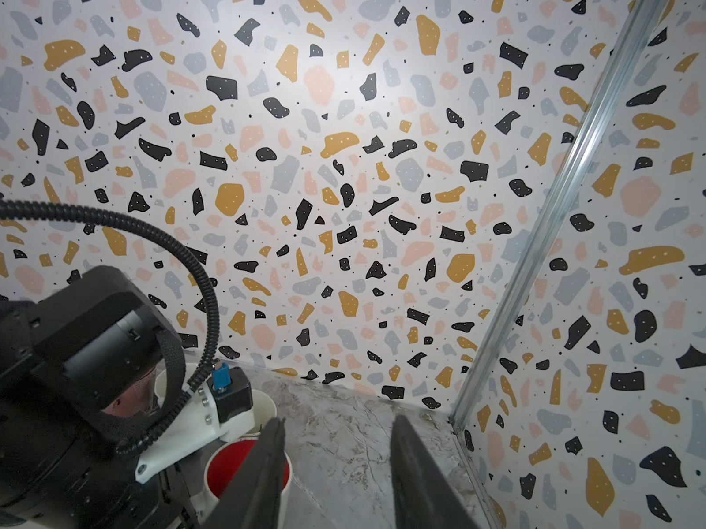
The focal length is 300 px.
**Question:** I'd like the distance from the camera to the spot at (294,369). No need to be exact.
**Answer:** I'd estimate 28 in.

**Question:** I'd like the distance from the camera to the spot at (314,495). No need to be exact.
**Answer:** I'd estimate 18 in.

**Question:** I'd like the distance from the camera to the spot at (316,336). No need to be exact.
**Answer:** I'd estimate 27 in.

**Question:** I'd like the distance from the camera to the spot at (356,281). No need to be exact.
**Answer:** I'd estimate 26 in.

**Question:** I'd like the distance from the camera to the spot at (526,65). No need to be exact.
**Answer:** I'd estimate 22 in.

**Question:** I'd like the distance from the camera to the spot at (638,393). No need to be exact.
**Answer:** I'd estimate 17 in.

